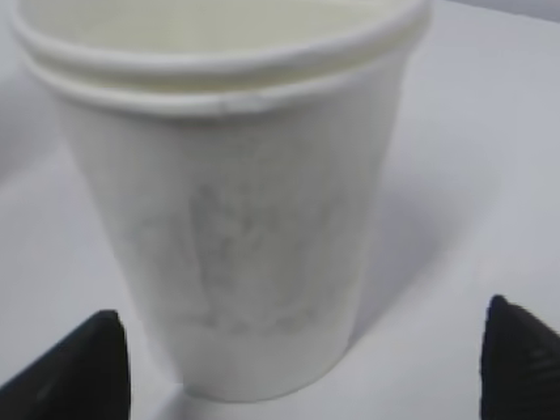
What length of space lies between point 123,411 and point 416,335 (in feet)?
0.258

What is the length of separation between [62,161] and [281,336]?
135mm

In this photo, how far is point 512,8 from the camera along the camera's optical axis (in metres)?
0.347

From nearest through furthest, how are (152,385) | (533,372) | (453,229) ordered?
(533,372) → (152,385) → (453,229)

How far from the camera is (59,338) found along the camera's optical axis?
0.553 feet

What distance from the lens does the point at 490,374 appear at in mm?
114

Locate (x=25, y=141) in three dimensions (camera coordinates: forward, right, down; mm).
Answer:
(248, -95, -26)

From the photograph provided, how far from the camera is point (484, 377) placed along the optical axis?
4.63 inches

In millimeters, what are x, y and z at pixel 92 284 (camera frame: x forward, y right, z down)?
(184, -53, 21)

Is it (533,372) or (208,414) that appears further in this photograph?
(208,414)

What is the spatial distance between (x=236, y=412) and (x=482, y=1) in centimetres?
29.1

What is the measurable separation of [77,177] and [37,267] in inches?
1.81

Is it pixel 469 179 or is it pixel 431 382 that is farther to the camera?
pixel 469 179

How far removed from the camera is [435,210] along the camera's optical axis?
20.6 cm

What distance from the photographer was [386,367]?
0.512 ft

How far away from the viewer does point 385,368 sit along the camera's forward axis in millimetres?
156

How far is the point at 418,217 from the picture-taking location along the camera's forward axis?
202 mm

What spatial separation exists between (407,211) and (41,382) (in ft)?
0.453

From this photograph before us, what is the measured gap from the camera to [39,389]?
0.295 feet

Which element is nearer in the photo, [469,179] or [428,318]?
[428,318]

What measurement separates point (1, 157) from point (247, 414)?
5.75 inches

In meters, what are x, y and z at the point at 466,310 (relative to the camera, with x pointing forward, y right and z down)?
(0.170, 0.050, 0.027)

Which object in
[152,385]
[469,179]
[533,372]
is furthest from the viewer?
[469,179]
